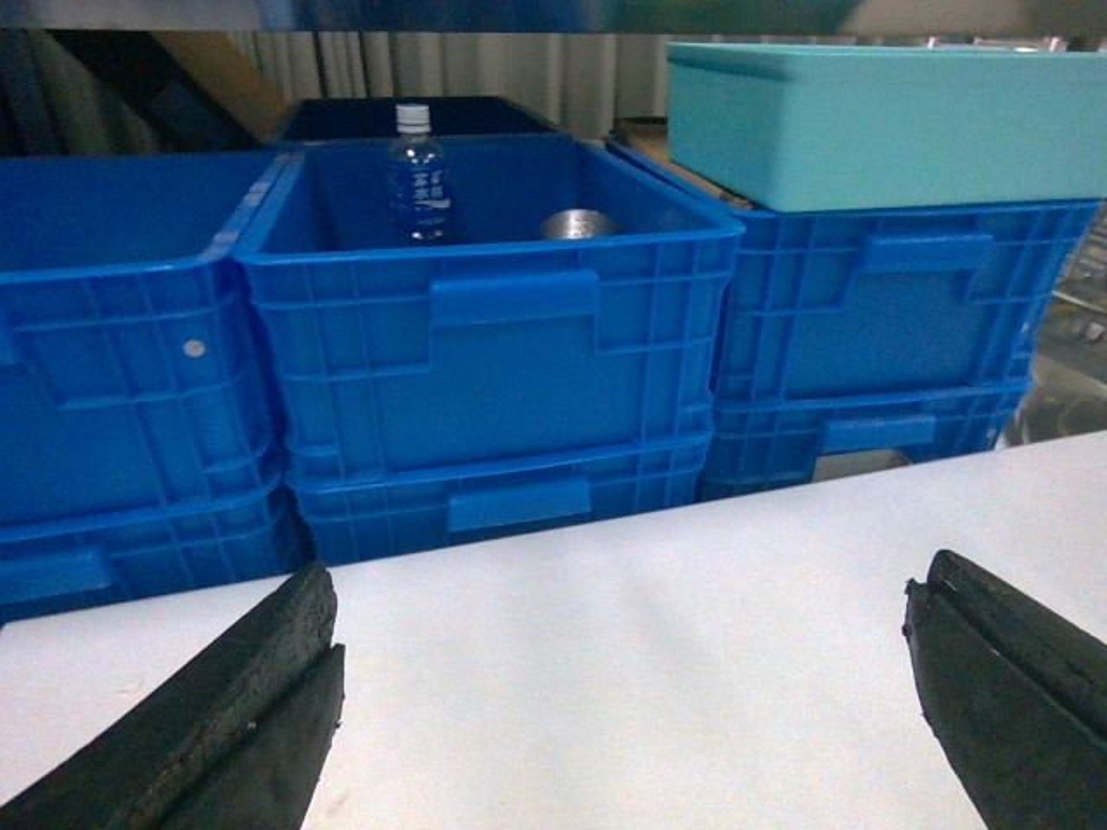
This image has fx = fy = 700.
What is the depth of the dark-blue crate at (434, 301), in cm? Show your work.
Physical span ~ 29.6 cm
Endpoints: (264, 325), (732, 260)
Span in the image = sqrt((732 - 264)**2 + (325 - 260)**2) = 472 px
Distance = focal length * physical span / span in the image = 700 * 29.6 / 472 = 43.9 cm
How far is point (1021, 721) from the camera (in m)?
0.077
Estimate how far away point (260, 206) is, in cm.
50.2
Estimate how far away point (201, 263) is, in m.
0.377
